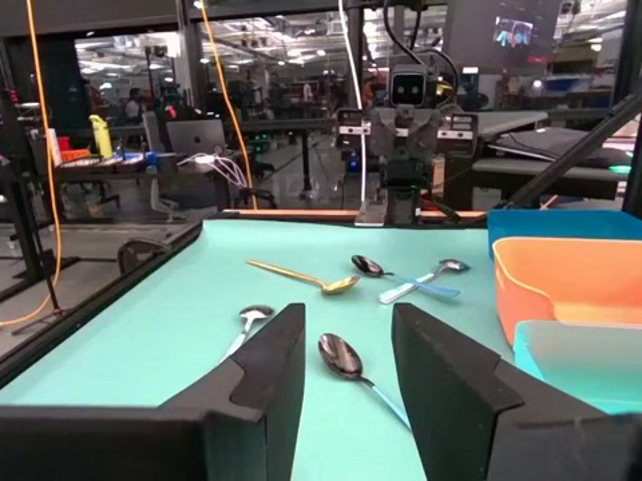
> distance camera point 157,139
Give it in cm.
The depth is 289.5 cm.
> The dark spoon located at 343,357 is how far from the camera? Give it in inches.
Its depth is about 15.5 in.
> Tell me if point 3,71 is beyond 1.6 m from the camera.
Yes
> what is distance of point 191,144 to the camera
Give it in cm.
The depth is 235.0 cm.
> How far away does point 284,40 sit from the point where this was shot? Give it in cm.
Roughly 343.2 cm.
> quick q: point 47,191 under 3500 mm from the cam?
Yes
